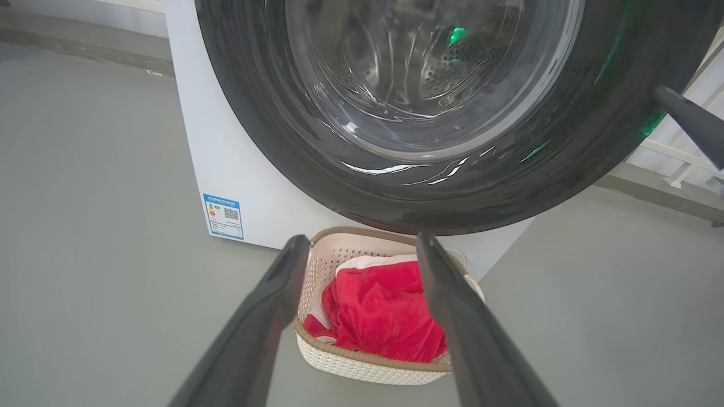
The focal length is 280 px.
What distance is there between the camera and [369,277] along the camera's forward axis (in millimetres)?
496

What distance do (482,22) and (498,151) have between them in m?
0.17

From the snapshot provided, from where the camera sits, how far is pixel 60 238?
47.7cm

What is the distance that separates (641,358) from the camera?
655 millimetres

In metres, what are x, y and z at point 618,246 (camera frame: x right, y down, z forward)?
(0.976, 0.114, 1.016)

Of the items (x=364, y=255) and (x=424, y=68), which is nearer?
(x=424, y=68)

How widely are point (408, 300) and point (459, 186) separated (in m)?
0.19

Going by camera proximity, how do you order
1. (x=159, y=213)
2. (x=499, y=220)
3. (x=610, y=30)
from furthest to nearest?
(x=159, y=213)
(x=499, y=220)
(x=610, y=30)

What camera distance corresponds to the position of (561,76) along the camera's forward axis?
0.34m

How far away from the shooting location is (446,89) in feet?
1.30

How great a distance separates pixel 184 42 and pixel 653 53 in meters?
0.55

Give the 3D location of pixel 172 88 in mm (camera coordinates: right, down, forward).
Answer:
(-672, -451, 938)

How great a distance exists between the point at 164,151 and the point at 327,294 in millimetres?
591

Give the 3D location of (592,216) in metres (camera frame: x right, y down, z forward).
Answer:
(0.968, -0.001, 1.132)

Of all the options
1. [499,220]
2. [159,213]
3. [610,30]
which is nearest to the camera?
[610,30]

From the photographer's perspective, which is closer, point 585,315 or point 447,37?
point 447,37

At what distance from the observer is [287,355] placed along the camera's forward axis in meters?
0.45

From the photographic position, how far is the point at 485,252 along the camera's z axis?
0.52m

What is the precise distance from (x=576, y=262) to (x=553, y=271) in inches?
5.48

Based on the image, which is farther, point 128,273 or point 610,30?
point 128,273

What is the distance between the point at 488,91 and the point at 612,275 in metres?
0.89

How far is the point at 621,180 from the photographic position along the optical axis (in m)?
1.30

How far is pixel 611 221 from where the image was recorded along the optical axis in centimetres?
114.3
